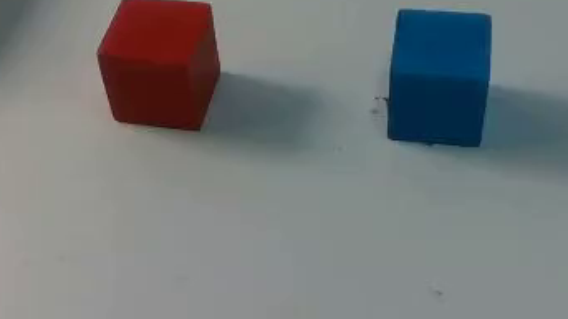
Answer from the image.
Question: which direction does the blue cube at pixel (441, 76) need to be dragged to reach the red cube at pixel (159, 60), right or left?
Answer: left

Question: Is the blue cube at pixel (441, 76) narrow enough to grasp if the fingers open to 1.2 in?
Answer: No

